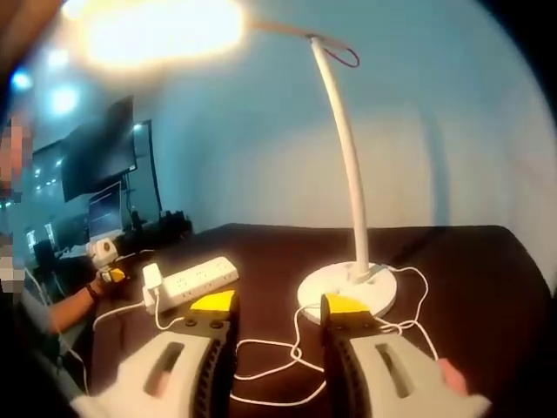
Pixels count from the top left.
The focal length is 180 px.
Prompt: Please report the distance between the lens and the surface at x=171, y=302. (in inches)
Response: 10.2 in

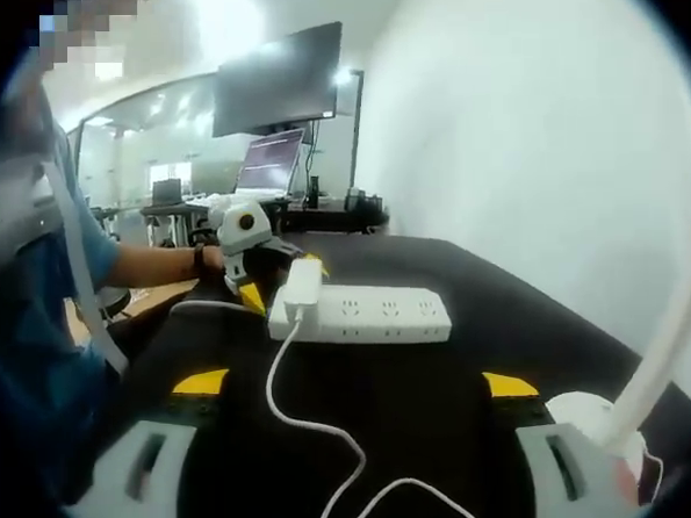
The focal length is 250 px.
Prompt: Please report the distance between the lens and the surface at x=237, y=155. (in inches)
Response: 105.8 in

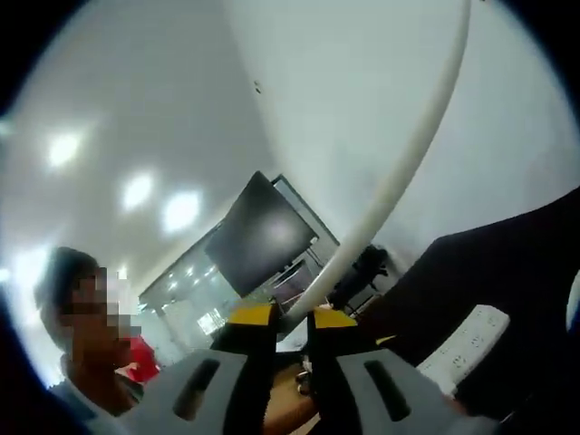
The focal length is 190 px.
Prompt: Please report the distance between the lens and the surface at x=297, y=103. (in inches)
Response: 42.1 in

